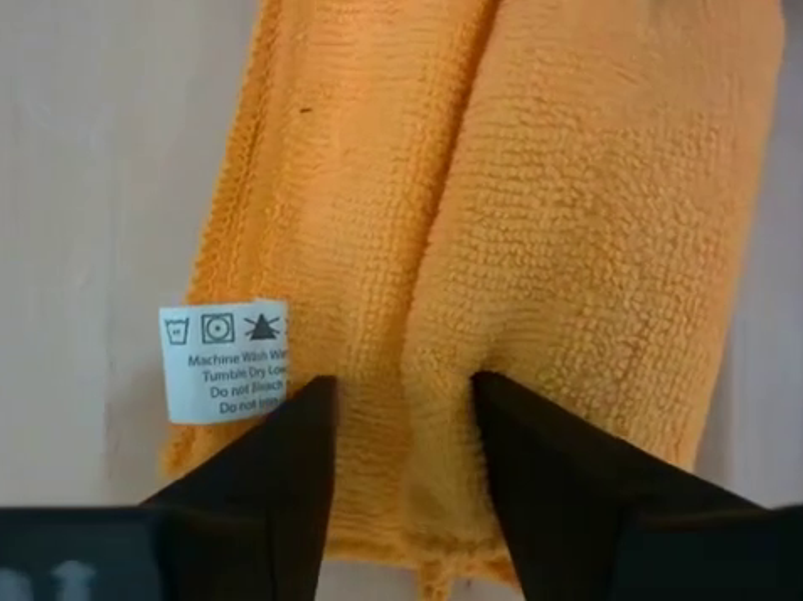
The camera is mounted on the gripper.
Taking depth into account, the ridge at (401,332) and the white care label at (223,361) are 4 cm apart.
